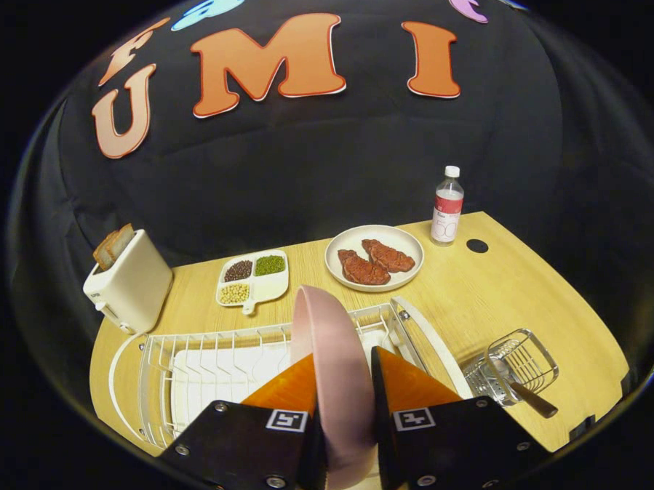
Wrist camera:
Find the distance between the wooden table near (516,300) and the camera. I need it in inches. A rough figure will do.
12 in
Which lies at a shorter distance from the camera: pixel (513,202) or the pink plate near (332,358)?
the pink plate near (332,358)
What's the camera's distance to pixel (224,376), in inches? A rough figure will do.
11 in
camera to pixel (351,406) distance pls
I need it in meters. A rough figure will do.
0.08 m
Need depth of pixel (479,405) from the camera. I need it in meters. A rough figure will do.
0.05 m
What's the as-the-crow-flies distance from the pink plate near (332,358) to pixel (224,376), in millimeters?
288 mm
